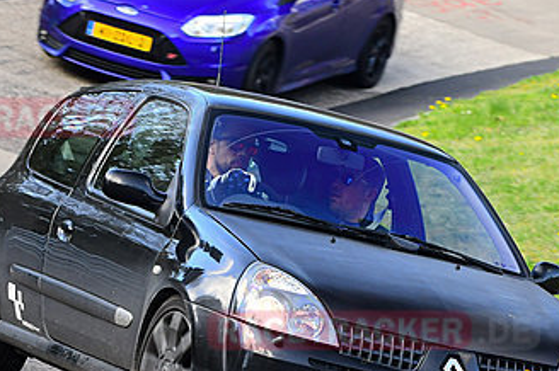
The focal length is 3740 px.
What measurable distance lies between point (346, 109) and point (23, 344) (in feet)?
56.1

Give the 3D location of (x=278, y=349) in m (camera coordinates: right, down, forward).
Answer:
(0.00, 0.64, 14.66)

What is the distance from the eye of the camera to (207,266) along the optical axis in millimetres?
15312

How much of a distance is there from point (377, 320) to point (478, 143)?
16751 mm

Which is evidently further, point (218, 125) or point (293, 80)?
point (293, 80)

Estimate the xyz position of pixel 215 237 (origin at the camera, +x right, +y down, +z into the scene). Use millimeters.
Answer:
(-266, 216, 15584)

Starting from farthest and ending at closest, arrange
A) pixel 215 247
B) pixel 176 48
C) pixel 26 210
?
pixel 176 48 > pixel 26 210 > pixel 215 247

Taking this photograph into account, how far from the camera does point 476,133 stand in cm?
3215

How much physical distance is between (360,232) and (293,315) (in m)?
1.81

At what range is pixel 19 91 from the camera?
32.0m

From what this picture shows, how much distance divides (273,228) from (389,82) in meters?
20.8

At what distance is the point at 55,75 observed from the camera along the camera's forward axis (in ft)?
109

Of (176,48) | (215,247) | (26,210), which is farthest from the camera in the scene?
(176,48)

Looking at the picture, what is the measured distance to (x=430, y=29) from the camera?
3996 cm

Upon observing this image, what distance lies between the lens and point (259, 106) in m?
17.5

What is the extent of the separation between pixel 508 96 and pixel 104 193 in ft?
58.3

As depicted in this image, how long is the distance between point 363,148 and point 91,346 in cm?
170

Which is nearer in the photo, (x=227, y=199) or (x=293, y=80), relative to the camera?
(x=227, y=199)

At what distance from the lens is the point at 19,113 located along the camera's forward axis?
31016 millimetres

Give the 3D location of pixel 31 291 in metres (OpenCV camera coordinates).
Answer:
(-1.16, 0.50, 17.57)

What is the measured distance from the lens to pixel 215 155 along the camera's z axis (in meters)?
16.7

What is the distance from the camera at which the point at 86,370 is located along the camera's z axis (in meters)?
16.7
